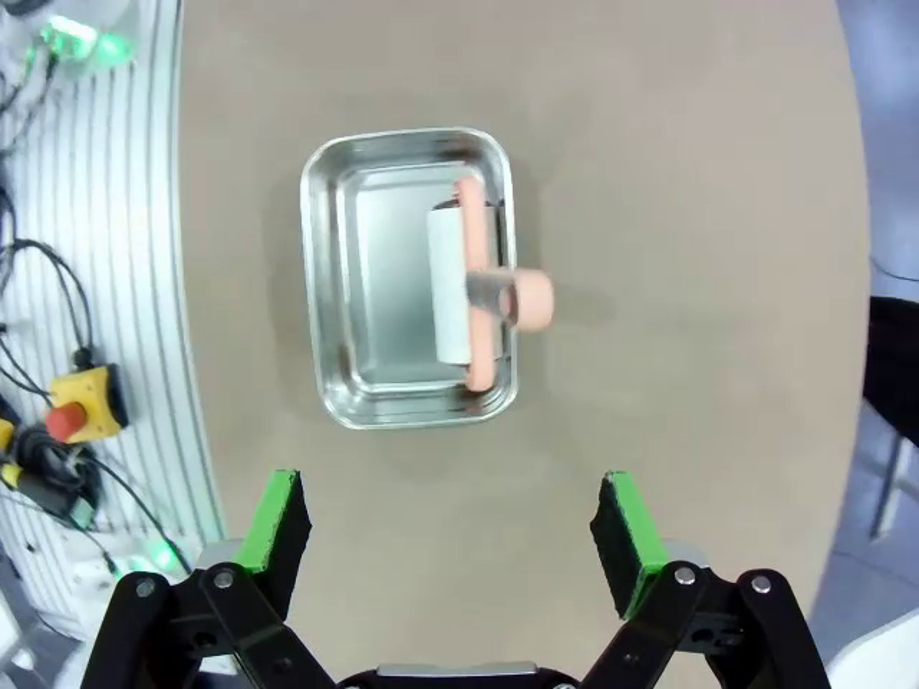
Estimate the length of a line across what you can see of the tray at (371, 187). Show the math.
Real size ≈ 18.6 cm
Edge pixels: (402, 130), (421, 425)
Size in the image = sqrt((421 - 402)^2 + (425 - 130)^2) = 296 px
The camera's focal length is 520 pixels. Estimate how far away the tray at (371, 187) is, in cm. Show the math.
Distance from the camera = focal length * real size / size in the image = 520 * 18.6 / 296 = 32.7 cm
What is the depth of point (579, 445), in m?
0.396
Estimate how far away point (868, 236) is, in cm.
37.1
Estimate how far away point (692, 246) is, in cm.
36.9
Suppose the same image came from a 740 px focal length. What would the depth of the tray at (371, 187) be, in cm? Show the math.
Distance from the camera = focal length * real size / size in the image = 740 * 18.6 / 296 = 46.5 cm
